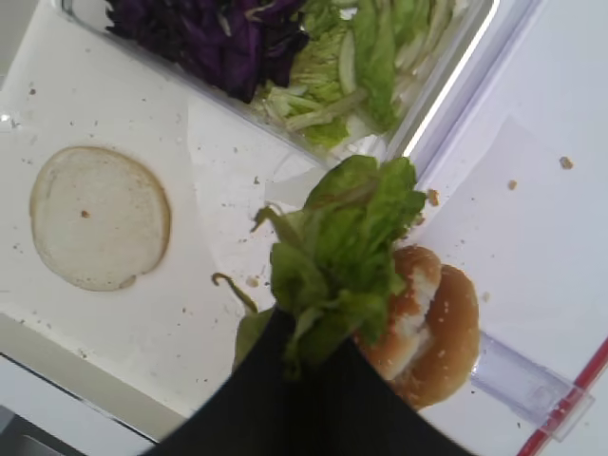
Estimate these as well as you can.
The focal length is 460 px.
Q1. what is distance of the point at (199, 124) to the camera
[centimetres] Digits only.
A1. 30.0

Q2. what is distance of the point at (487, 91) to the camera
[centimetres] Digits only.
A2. 28.8

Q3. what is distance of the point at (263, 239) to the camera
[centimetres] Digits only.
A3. 31.0

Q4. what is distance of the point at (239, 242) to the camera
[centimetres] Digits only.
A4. 31.1

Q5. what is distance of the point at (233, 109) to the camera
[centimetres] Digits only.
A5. 29.7

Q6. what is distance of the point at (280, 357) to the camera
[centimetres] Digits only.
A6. 9.0

